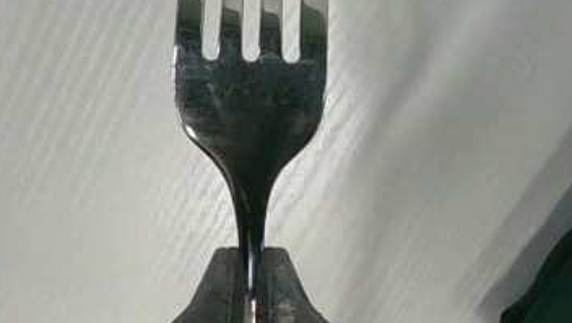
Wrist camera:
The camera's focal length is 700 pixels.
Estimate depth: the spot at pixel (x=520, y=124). Around 191 mm
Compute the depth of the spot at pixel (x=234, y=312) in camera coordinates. Around 103 mm
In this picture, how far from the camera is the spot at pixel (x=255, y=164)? Around 132 mm
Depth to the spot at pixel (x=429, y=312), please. Around 207 mm
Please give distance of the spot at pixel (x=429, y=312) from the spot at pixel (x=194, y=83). Around 112 mm
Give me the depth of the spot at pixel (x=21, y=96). Around 225 mm
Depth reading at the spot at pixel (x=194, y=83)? Around 132 mm
